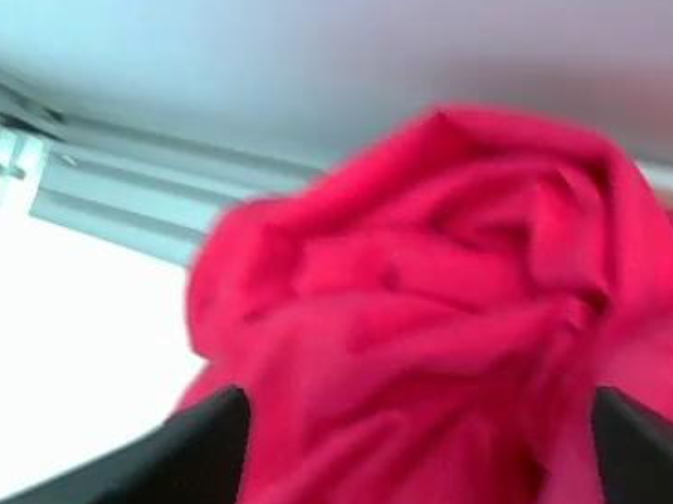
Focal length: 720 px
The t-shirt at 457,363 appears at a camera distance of 241 millimeters.
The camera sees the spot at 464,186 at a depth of 267 millimeters.
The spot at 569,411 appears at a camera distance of 215 millimeters.
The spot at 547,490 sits 210 millimeters from the camera.
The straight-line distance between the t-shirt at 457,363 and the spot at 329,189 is 91 millimeters.
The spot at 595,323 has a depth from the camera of 232 millimeters.
